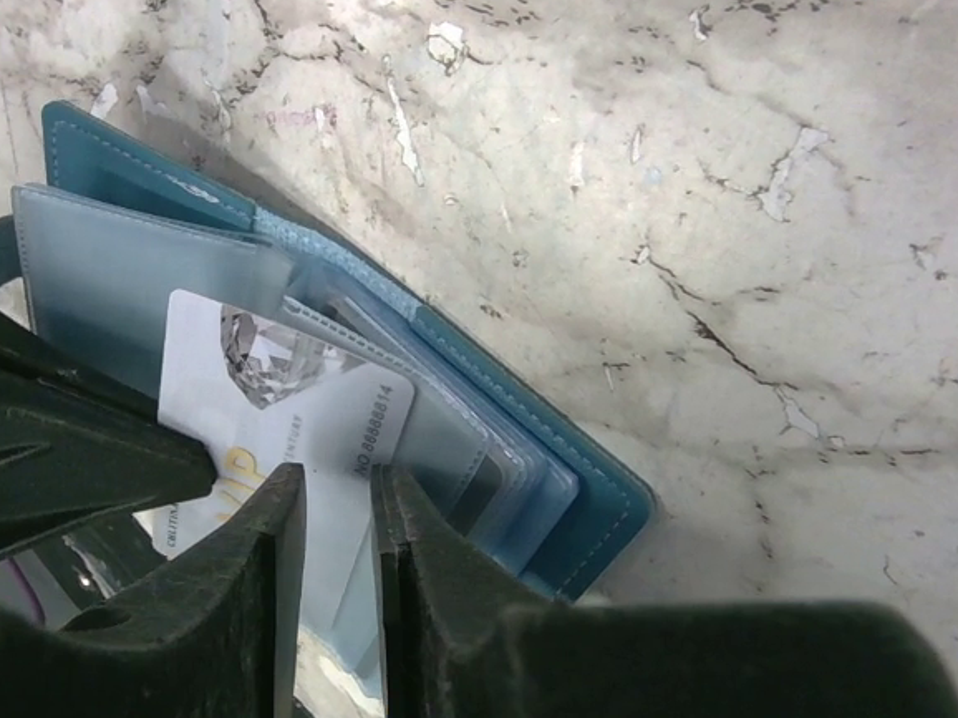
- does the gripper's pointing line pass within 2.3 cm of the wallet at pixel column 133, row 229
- Nope.
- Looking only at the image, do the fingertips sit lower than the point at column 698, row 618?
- Nope.
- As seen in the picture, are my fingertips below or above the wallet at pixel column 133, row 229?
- Below.
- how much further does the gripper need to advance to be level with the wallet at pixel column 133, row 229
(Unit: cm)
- About 5.0 cm.
